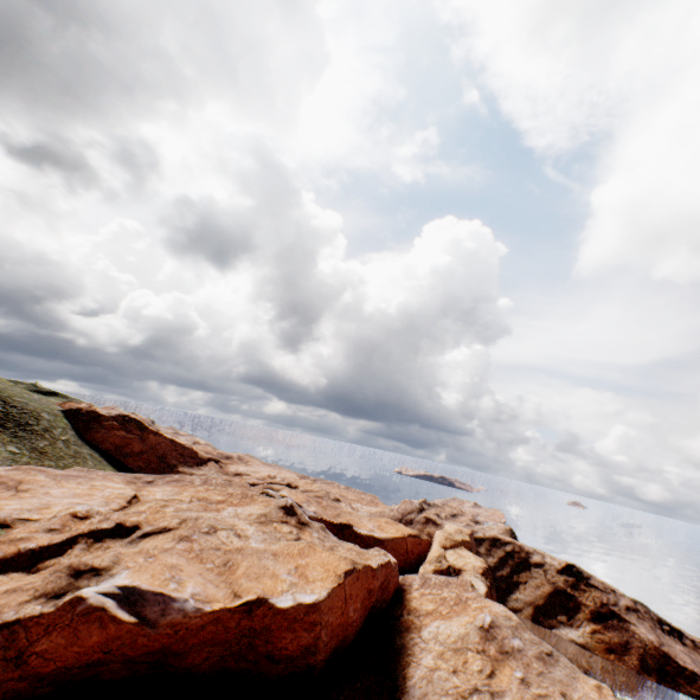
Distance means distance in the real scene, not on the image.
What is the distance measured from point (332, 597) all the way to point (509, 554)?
49825 millimetres

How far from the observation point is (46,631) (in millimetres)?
20344

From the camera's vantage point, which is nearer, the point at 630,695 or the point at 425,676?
the point at 425,676

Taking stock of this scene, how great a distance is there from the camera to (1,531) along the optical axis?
100 feet

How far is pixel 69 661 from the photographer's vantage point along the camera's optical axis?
21.0 m

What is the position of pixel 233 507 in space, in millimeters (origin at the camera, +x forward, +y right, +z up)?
(51063, -15613, -21363)

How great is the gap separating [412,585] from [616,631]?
32.7 m

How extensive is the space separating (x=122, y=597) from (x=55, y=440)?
40078mm

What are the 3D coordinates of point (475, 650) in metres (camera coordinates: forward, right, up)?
(35.53, 11.85, -28.48)

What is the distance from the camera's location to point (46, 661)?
67.0ft

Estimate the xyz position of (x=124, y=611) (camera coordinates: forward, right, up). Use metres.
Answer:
(22.43, -13.29, -15.53)

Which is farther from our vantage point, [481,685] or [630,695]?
[630,695]

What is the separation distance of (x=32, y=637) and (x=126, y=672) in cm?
667

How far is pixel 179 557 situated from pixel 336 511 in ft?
137

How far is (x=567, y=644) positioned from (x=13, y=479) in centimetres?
7338

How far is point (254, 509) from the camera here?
5098 centimetres

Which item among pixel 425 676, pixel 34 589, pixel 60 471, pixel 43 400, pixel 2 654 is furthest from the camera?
pixel 43 400

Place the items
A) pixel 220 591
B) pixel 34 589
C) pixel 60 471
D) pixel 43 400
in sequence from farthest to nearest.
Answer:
pixel 43 400 → pixel 60 471 → pixel 220 591 → pixel 34 589

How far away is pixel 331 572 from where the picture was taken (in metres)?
32.8

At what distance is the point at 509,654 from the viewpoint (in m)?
34.5

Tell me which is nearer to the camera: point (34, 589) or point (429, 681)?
point (34, 589)

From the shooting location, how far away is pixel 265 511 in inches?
1973

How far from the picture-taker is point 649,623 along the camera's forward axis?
184ft
